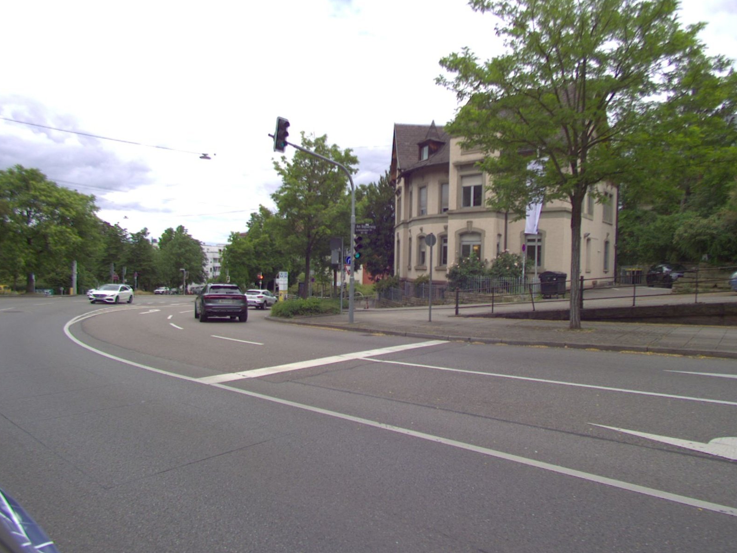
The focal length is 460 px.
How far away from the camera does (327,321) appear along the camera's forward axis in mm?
19076

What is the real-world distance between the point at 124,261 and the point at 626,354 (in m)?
68.3

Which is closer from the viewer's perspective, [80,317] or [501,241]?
[80,317]

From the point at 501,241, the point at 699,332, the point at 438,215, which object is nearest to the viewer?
the point at 699,332

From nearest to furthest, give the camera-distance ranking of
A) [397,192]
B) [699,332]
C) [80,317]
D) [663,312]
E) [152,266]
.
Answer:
[699,332] → [663,312] → [80,317] → [397,192] → [152,266]

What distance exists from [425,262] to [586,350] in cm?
2376

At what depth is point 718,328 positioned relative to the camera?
11.0 m

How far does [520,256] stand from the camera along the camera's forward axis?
26.6 meters

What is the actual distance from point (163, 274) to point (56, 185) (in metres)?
25.2

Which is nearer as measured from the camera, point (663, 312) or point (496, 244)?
point (663, 312)

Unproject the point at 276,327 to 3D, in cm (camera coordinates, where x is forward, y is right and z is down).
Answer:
(1832, -361, 194)

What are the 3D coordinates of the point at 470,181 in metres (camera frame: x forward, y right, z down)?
(28.93, 6.40, -5.82)

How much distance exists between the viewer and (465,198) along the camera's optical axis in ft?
101

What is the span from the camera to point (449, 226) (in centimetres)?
3176

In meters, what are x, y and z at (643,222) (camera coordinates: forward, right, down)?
(42.73, 25.58, -4.84)

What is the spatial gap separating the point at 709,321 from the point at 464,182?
61.9 ft

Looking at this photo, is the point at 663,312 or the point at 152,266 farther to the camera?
the point at 152,266

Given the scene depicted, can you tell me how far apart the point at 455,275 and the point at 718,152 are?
18635 mm

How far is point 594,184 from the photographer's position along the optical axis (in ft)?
43.6

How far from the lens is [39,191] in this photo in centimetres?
4393

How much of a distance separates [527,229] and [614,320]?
15.4 metres

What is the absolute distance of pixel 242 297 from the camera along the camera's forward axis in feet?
64.3

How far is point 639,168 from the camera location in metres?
11.0
